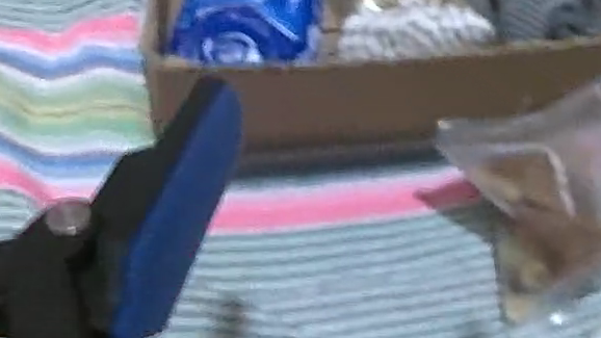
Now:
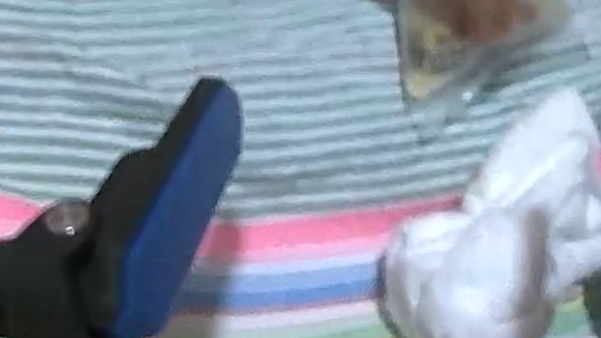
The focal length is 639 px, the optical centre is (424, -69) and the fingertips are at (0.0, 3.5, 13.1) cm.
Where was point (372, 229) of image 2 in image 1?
out of view
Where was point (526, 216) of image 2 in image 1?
out of view
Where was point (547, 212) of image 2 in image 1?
out of view
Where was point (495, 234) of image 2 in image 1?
out of view
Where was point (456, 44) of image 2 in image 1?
[550, 280]
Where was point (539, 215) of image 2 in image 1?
out of view
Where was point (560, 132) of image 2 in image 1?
out of view
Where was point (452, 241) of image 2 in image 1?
out of view
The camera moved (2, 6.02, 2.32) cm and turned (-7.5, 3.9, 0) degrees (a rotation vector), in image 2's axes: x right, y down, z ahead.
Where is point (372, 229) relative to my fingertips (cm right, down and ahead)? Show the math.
Match in image 1: out of view, so can't triangulate
Depth by eye ≈ 17.2 cm
Right of the camera ≈ -1.5 cm
Down from the camera ≈ 8.7 cm
Offset = (right, down, depth) - fingertips = (-1.5, 8.7, 17.2) - (0.0, 3.5, 13.1) = (-1.5, 5.2, 4.1) cm
Between the fingers? no
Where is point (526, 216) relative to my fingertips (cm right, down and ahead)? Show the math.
Match in image 1: out of view, so can't triangulate
Depth by eye ≈ 15.7 cm
Right of the camera ≈ 2.7 cm
Down from the camera ≈ 7.6 cm
Offset = (right, down, depth) - fingertips = (2.7, 7.6, 15.7) - (0.0, 3.5, 13.1) = (2.7, 4.1, 2.6) cm
Between the fingers? no
